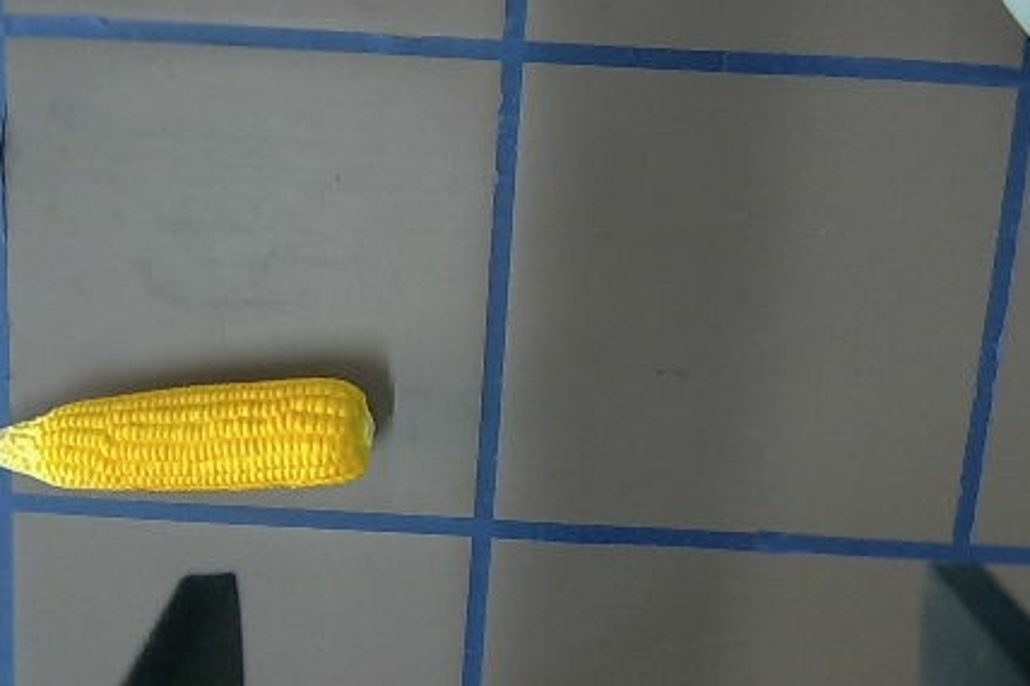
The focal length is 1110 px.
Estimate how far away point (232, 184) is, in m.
0.524
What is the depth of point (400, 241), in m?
0.528
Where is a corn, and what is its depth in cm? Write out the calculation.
Position in the image: (294, 432)
Edges: (172, 388), (178, 489)
Span in pixels = sqrt((178 - 172)^2 + (489 - 388)^2) = 101 px
Physical span ≈ 4.5 cm
Depth = focal length * physical span / span in pixels = 1110 * 4.5 / 101 = 49.5 cm
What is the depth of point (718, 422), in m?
0.543
